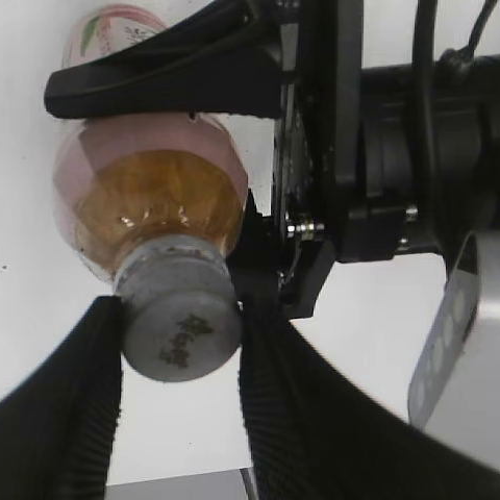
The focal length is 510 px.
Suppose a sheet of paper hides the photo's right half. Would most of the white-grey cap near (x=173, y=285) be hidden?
no
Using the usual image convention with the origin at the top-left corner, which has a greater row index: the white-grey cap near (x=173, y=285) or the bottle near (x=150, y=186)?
the white-grey cap
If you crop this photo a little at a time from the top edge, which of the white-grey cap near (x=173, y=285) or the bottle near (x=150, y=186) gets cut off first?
the bottle
